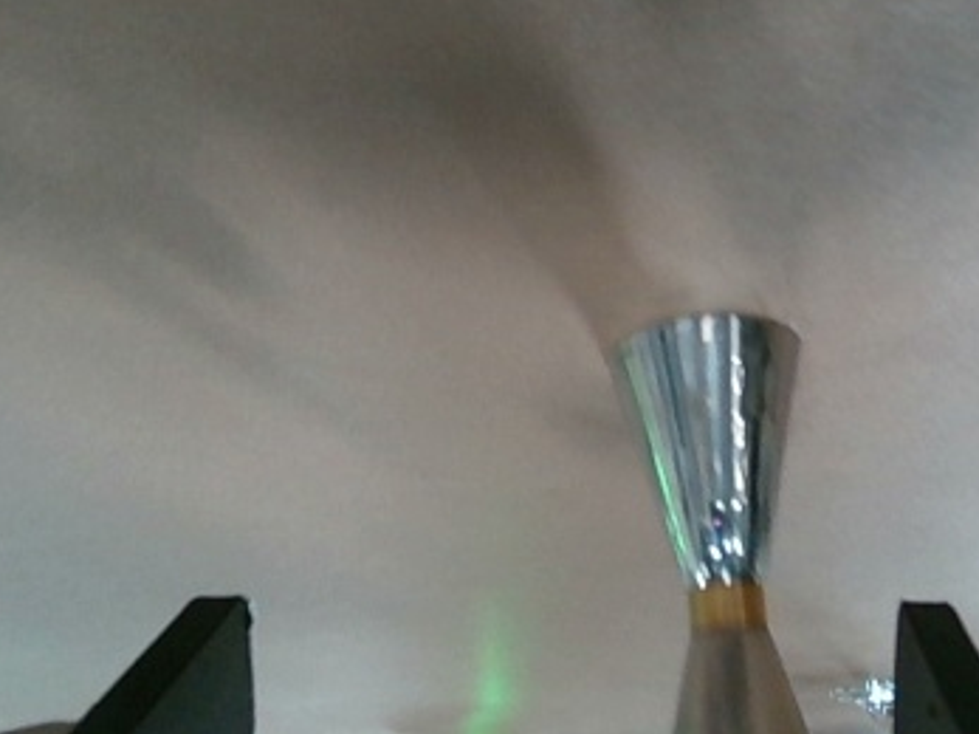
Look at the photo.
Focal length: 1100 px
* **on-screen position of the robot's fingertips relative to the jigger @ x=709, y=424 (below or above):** below
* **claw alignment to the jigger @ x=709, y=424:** 0.9 inches right, 0.9 inches up
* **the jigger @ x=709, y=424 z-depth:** 8.4 inches
